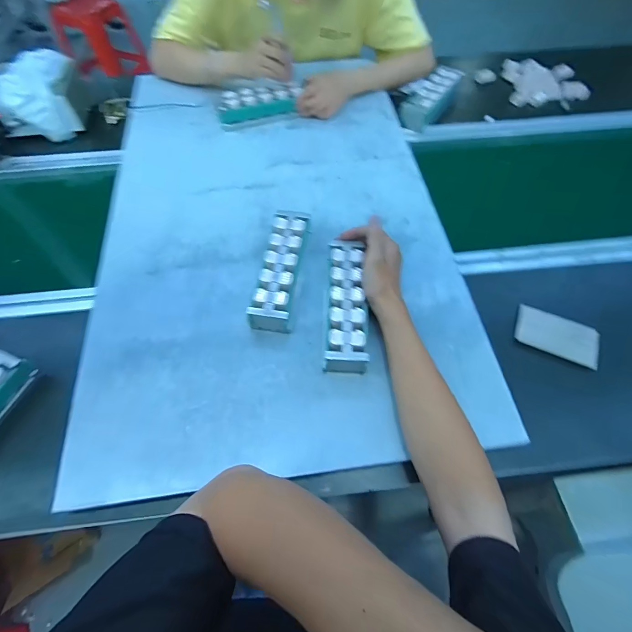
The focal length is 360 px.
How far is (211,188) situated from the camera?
2.091ft

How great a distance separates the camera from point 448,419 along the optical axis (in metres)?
0.383

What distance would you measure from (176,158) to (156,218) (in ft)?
0.482

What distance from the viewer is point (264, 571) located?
0.217 metres

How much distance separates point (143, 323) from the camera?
0.510m

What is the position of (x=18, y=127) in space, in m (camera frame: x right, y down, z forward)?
(-0.602, -0.381, 0.721)

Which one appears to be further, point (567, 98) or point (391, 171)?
point (567, 98)

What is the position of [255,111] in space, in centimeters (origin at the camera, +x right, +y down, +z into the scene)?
(-12.3, -41.8, 72.6)

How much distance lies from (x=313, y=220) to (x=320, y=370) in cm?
26.6

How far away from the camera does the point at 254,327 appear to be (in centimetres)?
50.7

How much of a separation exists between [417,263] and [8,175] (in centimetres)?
86.1

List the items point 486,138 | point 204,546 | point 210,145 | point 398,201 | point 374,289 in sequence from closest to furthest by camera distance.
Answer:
point 204,546
point 374,289
point 398,201
point 210,145
point 486,138

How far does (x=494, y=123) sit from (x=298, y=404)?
0.757 m

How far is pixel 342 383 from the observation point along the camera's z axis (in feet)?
1.551

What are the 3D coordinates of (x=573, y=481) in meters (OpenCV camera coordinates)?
(0.386, 0.248, 0.532)

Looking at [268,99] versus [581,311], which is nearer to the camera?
[581,311]

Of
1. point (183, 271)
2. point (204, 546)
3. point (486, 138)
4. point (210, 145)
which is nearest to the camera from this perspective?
point (204, 546)

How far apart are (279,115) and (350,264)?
1.426 feet

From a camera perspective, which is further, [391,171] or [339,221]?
[391,171]

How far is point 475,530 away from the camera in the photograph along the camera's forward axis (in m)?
0.327

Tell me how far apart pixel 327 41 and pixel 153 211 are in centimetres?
59.7

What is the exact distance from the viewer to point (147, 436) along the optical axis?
1.425ft

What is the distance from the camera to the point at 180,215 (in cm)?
60.0
